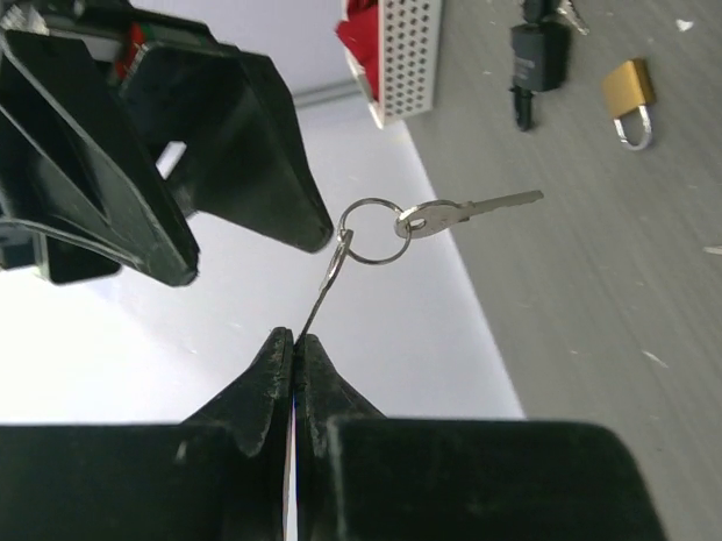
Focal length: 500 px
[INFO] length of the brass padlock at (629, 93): 2 inches
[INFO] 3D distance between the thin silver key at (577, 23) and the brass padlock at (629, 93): 4 inches
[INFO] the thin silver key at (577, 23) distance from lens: 15 inches
